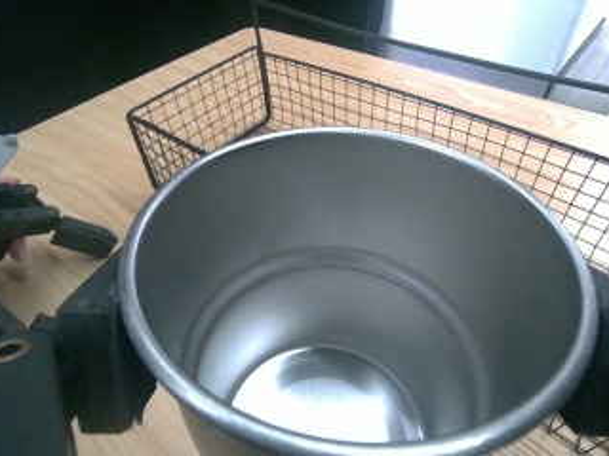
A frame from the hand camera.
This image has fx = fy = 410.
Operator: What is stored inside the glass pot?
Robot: It's metal, not glass, and looks empty.
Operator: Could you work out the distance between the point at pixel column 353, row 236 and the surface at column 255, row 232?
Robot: 1.2 inches
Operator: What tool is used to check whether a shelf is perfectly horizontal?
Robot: A spirit level.
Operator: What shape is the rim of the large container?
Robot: The rim is round, appearing as an oval from this angle.
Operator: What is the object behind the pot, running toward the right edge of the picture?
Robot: It is a black wire mesh basket.
